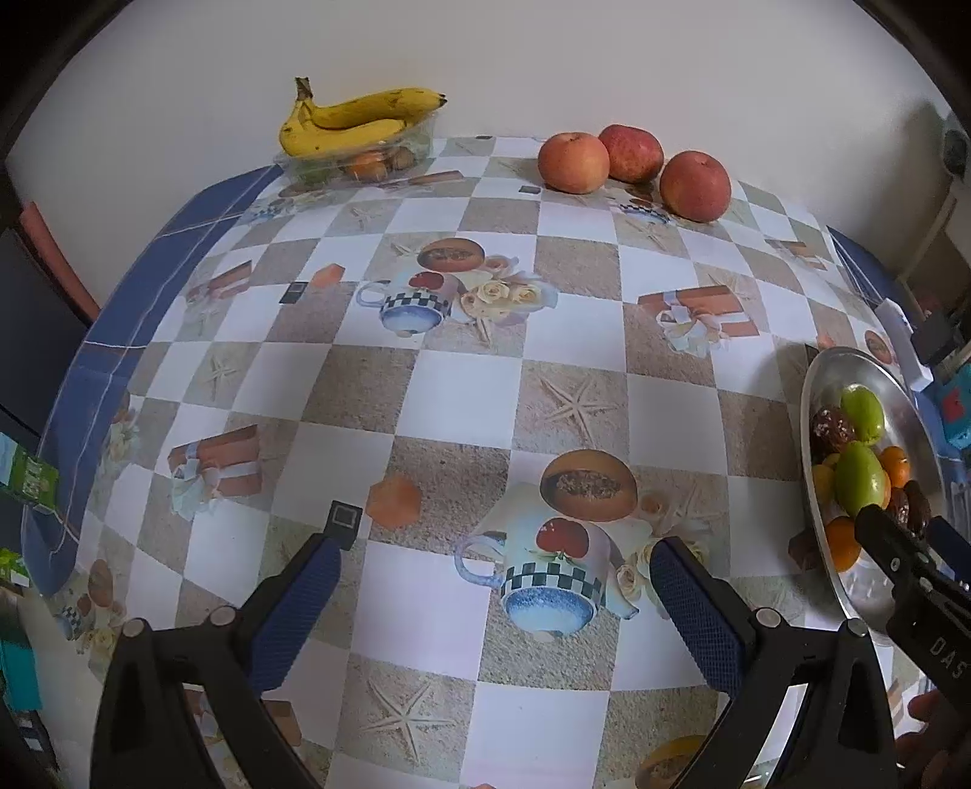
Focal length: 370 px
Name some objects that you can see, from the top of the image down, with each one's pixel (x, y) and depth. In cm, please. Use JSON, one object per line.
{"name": "yellow banana", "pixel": [298, 136], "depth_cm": 29.8}
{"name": "clear plastic container", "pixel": [398, 158], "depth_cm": 33.3}
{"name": "red peach", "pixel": [571, 162], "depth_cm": 27.7}
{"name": "small orange fruit", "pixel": [370, 166], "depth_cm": 32.5}
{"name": "red peach", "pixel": [695, 186], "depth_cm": 26.2}

